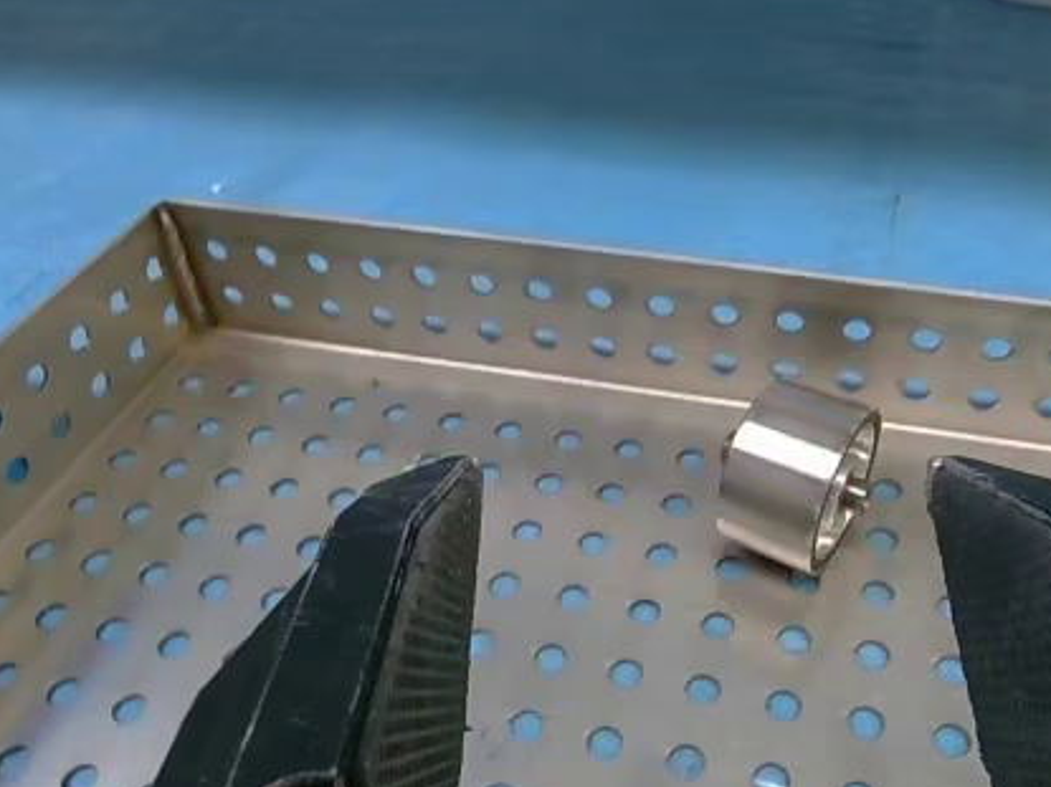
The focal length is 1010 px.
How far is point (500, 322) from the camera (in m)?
0.256
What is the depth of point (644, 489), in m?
0.228
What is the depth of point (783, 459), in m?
0.186
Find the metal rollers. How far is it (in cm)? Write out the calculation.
Position in the image: (799, 477)
Endpoints: (761, 552), (828, 397)
Size in the image = sqrt((828 - 761)**2 + (552 - 397)**2) = 169 px
Real size ~ 3.3 cm
Distance from the camera = focal length * real size / size in the image = 1010 * 3.3 / 169 = 19.7 cm
